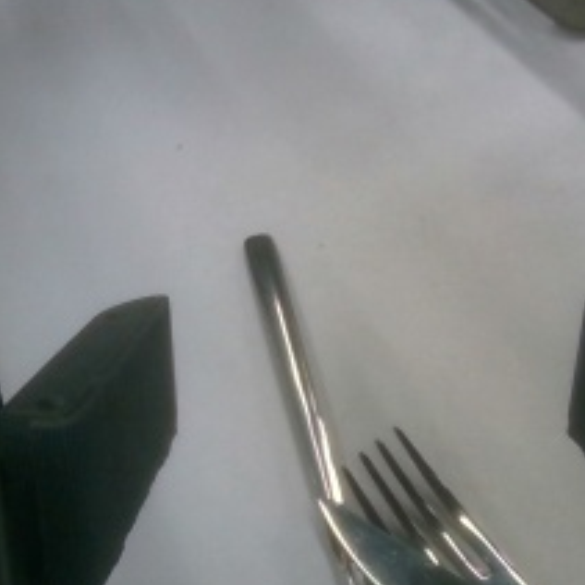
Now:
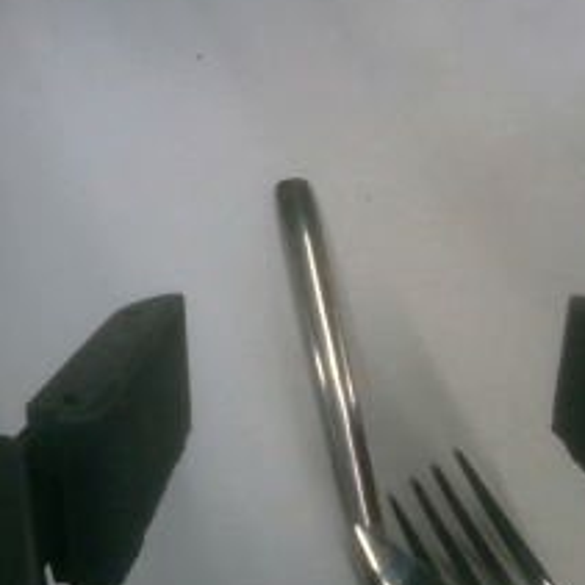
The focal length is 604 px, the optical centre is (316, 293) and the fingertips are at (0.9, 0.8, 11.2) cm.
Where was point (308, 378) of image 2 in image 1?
[277, 390]
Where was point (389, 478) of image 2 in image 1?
[345, 455]
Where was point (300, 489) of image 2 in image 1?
[272, 476]
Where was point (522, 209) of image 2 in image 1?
[447, 245]
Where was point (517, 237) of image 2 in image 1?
[445, 266]
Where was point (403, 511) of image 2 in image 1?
[355, 479]
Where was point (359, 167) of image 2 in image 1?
[311, 223]
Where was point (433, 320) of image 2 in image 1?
[379, 334]
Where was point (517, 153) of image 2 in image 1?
[439, 203]
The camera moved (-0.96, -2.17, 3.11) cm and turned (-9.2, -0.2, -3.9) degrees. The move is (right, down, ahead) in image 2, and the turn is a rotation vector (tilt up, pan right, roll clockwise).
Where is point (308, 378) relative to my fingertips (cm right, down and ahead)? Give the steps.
Match in image 1: (277, 390)
Lens distortion: small
Without the rotation = (277, 390) rotated by (9.2, 0.2, 3.9) degrees = (276, 289)
Parallax in y = 289 − 378 = -89 px
Pixels from centre = 289 − 293 = -4 px
Depth = (focal length × move down − pixels from centre × move ahead) ÷ parallax = (604 × (-2.17) − (-4) × 3.11) ÷ (-89) = (-1310.68 − (-12.44)) ÷ (-89) = -1298.24 ÷ (-89) = 14.6 cm
Right of the camera = (x − centre x) × depth ÷ focal length = (308 − 316) × 14.6 ÷ 604 = -0.2 cm
Down from the camera = (y − centre y) × depth ÷ focal length = (378 − 293) × 14.6 ÷ 604 = 2.1 cm
From the fingertips = (right, down, depth) − fingertips = (-0.2, 2.1, 14.6) − (0.9, 0.8, 11.2) = (-1.1, 1.3, 3.4) cm
Between the fingers? no
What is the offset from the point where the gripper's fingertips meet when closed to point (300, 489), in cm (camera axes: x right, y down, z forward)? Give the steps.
Match in image 1: (272, 476)
Lens distortion: small
Without the rotation = (272, 476) rotated by (9.2, 0.2, 3.9) degrees = (267, 371)
Parallax in y = 371 − 489 = -118 px
Pixels from centre = 371 − 293 = 78 px
Depth = (focal length × move down − pixels from centre × move ahead) ÷ parallax = (604 × (-2.17) − 78 × 3.11) ÷ (-118) = (-1310.68 − 242.58) ÷ (-118) = -1553.26 ÷ (-118) = 13.2 cm
Right of the camera = (x − centre x) × depth ÷ focal length = (300 − 316) × 13.2 ÷ 604 = -0.3 cm
Down from the camera = (y − centre y) × depth ÷ focal length = (489 − 293) × 13.2 ÷ 604 = 4.3 cm
From the fingertips = (right, down, depth) − fingertips = (-0.3, 4.3, 13.2) − (0.9, 0.8, 11.2) = (-1.2, 3.5, 2.0) cm
Between the fingers? no
